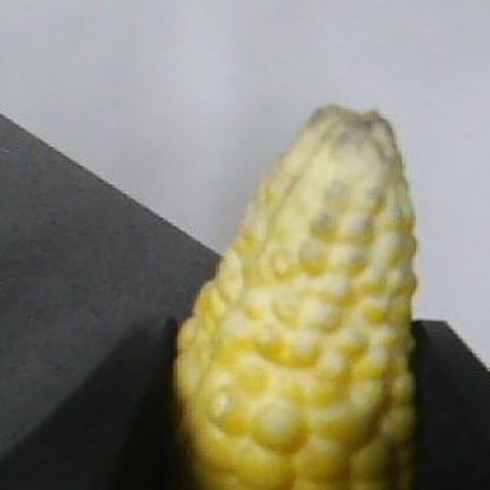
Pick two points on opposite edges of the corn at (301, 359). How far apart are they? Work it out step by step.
Real size: about 3.0 cm
Opposite edges: (179, 358), (408, 360)
Size in pixels = sqrt((408 - 179)^2 + (360 - 358)^2) = 229 px
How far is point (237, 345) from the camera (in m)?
0.104
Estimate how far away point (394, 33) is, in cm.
58.9
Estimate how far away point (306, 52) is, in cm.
63.6
